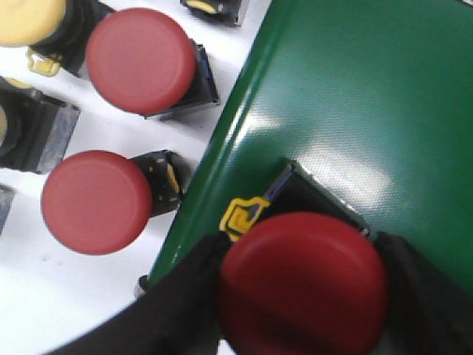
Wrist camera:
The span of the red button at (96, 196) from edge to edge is 3.7 cm.
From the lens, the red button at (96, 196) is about 16.4 cm away.
